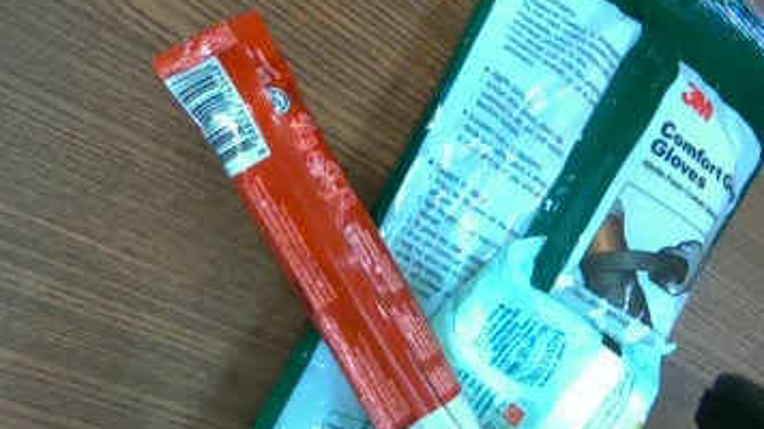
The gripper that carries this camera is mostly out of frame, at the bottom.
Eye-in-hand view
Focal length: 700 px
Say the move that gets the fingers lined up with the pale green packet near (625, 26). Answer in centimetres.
Slide 10 cm to the right and 1 cm up.

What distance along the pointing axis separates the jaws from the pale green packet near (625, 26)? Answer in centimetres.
Roughly 16 cm.

